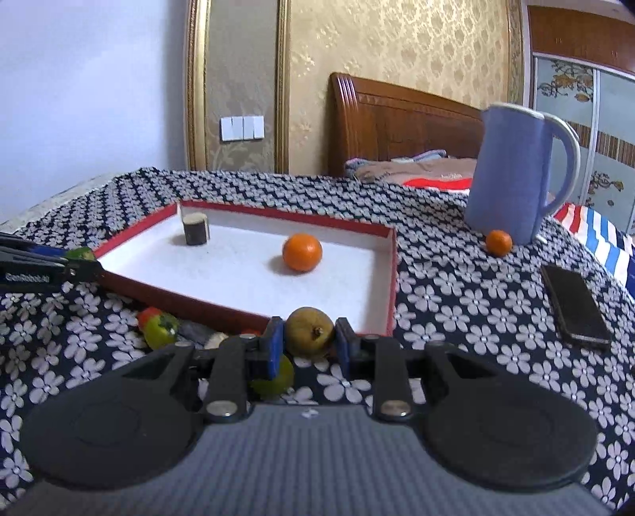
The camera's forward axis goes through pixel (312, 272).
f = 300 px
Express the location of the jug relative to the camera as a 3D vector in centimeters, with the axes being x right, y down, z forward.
(33.1, -11.1, 39.4)

